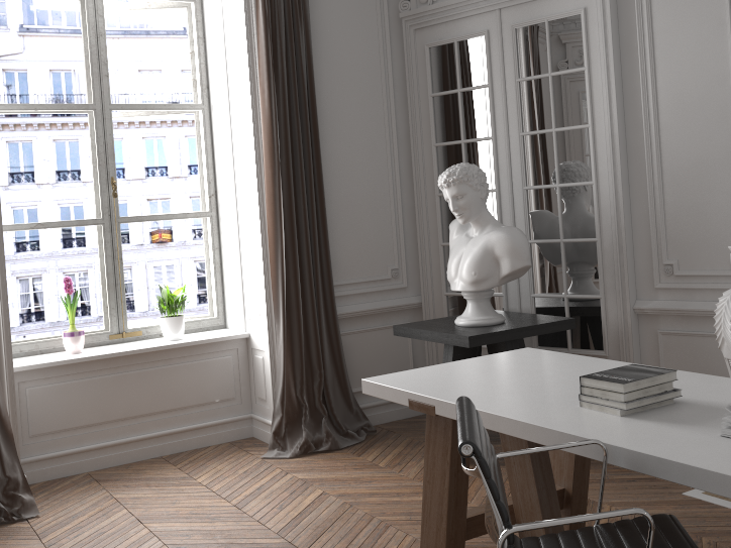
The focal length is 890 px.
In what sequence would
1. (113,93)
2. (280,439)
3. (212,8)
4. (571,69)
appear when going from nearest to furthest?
1. (571,69)
2. (280,439)
3. (212,8)
4. (113,93)

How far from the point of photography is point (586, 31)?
503 cm

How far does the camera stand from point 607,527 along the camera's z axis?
2462 millimetres

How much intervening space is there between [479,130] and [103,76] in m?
2.44

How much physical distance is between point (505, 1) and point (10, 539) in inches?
158

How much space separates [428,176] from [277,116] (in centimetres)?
114

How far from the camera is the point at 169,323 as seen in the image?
5777mm

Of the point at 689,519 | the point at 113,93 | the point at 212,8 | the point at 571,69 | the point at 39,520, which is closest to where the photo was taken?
the point at 689,519

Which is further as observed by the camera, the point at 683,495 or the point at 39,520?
the point at 39,520

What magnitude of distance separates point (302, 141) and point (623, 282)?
2152mm

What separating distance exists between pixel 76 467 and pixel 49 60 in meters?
4.44

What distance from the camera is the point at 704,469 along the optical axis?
223 cm

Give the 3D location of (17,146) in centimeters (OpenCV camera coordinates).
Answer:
(-317, -117, 824)

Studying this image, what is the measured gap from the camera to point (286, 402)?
5.59 m

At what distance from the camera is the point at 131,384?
5.60m

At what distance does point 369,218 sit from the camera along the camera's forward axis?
600 centimetres

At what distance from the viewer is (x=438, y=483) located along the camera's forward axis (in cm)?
345

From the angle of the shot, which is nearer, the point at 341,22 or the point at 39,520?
the point at 39,520

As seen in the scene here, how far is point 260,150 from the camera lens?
557 cm

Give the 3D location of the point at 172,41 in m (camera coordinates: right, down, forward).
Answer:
(-1.91, -2.29, 8.76)

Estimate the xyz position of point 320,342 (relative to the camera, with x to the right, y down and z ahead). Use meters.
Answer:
(-0.28, 0.43, 5.65)

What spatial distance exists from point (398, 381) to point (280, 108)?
2498 millimetres

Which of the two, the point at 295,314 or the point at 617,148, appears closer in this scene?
the point at 617,148
